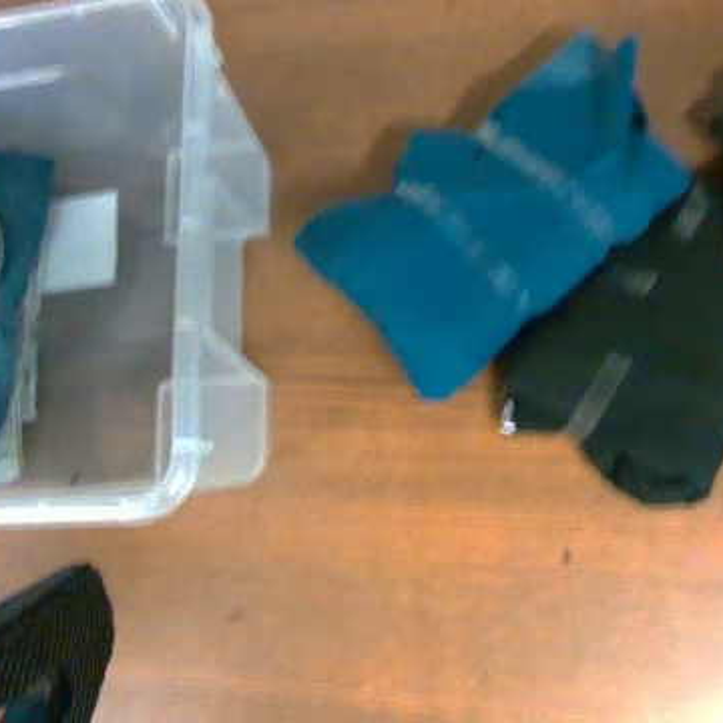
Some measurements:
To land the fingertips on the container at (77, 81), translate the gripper 21.0 cm left, 6.2 cm up and 35.6 cm forward.
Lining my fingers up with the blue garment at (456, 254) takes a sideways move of 1.9 cm right.
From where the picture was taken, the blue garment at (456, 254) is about 35.4 cm away.
